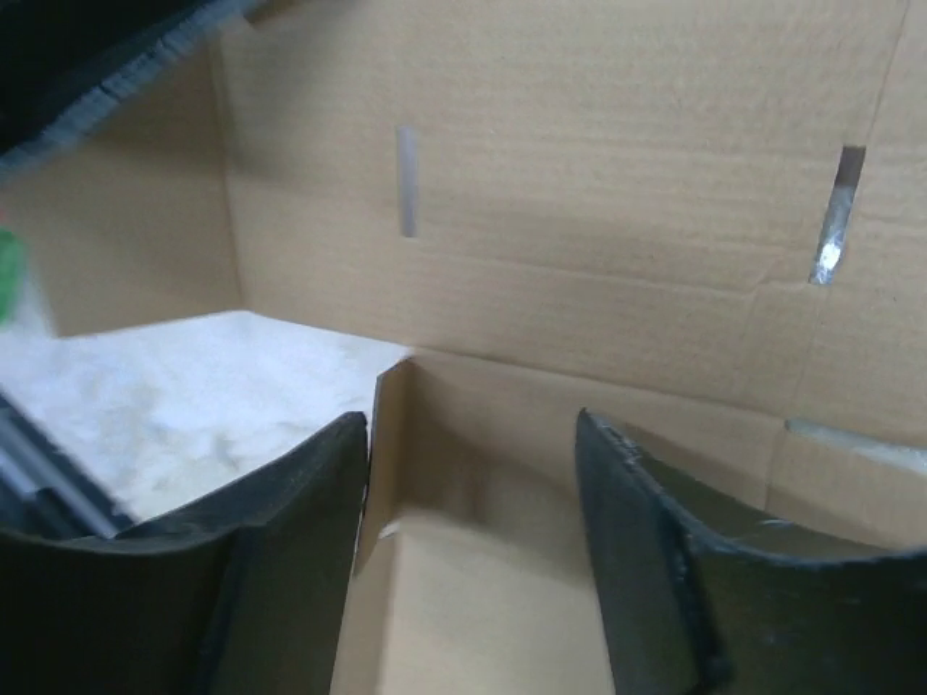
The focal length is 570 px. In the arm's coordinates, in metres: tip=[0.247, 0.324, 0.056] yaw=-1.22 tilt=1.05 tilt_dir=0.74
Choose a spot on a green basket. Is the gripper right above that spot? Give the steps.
Green basket: pixel (15, 281)
Going straight down, the gripper lands at: (535, 418)
Offset right in the image: about -0.386 m
Offset up in the image: about 0.080 m
Image right, in the arm's axes = (cos(yaw), sin(yaw)) = (cos(-1.22), sin(-1.22)) = (0.344, -0.939)
Image up, in the arm's axes = (-sin(yaw), cos(yaw)) = (0.939, 0.344)
Move = offset right * image right + offset up * image up = -0.386 * (0.344, -0.939) + 0.080 * (0.939, 0.344) = (-0.058, 0.390) m
Target = tip + move = (0.247, 0.324) + (-0.058, 0.390) = (0.189, 0.714) m
Distance to move = sqrt((-0.058)^2 + 0.390^2) = 0.394 m
Lined up (within 0.02 m)? 0.394 >= 0.02, so no
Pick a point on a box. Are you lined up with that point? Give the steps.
Box: pixel (568, 199)
Going straight down, the gripper lands at: (535, 418)
Offset right in the image: about 0.017 m
Offset up in the image: about 0.064 m
Image right, in the arm's axes = (cos(yaw), sin(yaw)) = (cos(-1.22), sin(-1.22)) = (0.344, -0.939)
Image up, in the arm's axes = (-sin(yaw), cos(yaw)) = (0.939, 0.344)
Move = offset right * image right + offset up * image up = 0.017 * (0.344, -0.939) + 0.064 * (0.939, 0.344) = (0.066, 0.006) m
Target = tip + move = (0.247, 0.324) + (0.066, 0.006) = (0.313, 0.330) m
Distance to move = sqrt(0.066^2 + 0.006^2) = 0.066 m
Lined up (within 0.02 m)? 0.066 >= 0.02, so no
